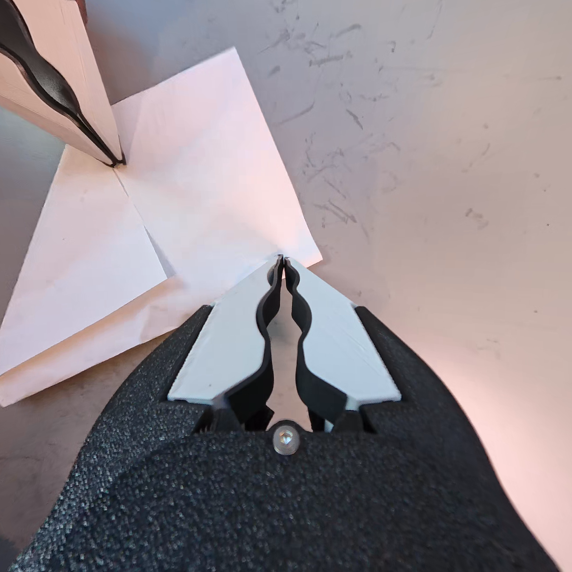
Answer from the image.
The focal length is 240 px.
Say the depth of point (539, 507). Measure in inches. It's roughly 6.7 inches from the lens.
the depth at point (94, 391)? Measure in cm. Maybe 16.1 centimetres.
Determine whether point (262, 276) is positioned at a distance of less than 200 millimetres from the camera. yep
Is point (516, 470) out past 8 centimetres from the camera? yep
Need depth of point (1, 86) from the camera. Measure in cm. Somewhere near 10.4 centimetres.
